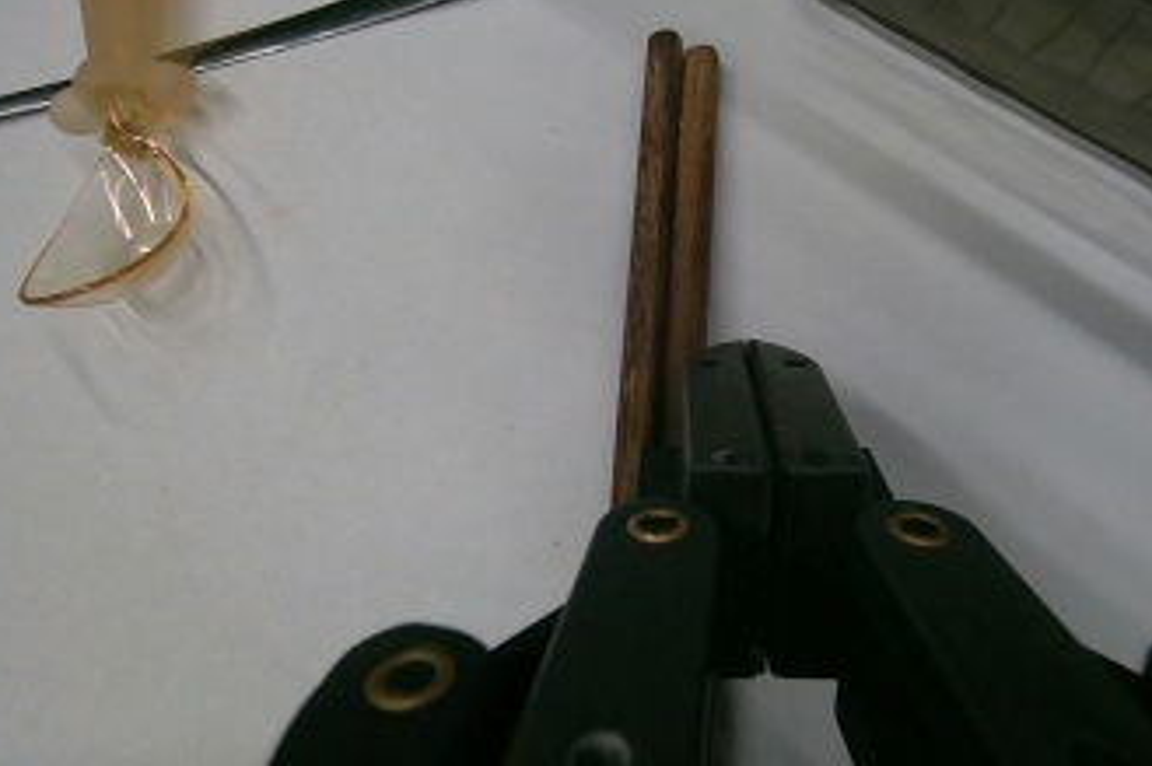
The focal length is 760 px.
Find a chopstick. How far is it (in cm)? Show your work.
Location: (667, 316)
Edge pixels: (631, 268), (708, 274)
Span in pixels = √((708 − 631)² + (274 − 268)²) = 77 px
Physical span ≈ 1.3 cm
Depth = focal length × physical span ÷ span in pixels = 760 × 1.3 ÷ 77 = 12.8 cm
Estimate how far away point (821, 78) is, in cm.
14.4
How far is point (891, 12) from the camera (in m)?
0.138
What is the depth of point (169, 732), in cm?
10.8
